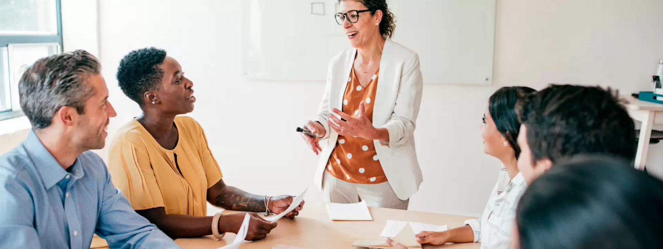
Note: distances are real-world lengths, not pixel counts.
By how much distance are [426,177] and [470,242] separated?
6.87 ft

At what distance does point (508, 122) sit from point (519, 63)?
2122 mm

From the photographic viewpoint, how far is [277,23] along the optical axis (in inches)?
150

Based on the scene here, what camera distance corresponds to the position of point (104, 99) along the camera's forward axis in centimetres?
151

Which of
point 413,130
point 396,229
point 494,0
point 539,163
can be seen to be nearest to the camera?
point 539,163

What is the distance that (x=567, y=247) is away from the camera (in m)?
0.46

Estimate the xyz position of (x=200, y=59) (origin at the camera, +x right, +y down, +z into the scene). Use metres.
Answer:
(-1.04, -0.51, 3.97)

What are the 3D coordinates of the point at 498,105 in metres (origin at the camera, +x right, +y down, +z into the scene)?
(0.56, -0.07, 1.69)

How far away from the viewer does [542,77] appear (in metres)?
3.59

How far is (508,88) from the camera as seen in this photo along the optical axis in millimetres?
1688

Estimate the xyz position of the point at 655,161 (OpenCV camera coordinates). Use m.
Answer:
(2.36, 0.27, 3.64)

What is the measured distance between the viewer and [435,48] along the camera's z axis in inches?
143

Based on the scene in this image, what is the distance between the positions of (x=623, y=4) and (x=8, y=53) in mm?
4130

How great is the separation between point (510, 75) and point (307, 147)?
5.34 feet

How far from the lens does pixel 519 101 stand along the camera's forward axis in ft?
4.30

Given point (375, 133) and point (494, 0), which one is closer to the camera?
point (375, 133)

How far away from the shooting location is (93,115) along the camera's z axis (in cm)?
147

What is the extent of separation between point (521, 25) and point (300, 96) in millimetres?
1710

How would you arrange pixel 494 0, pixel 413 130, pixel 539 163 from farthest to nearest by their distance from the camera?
pixel 494 0 > pixel 413 130 > pixel 539 163

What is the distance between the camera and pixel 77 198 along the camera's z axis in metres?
1.50

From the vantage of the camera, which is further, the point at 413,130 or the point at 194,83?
the point at 194,83

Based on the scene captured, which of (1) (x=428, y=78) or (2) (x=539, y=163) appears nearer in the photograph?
(2) (x=539, y=163)

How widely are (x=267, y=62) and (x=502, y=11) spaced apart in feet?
5.81
